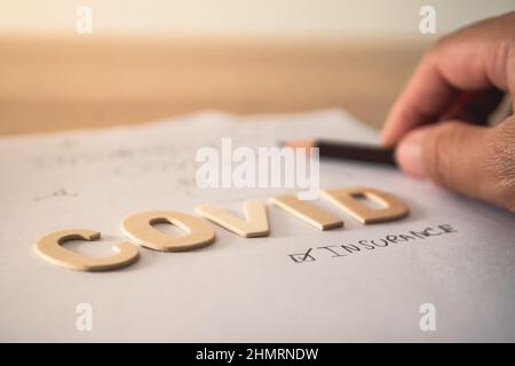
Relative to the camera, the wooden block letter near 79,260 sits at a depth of 0.26 m.
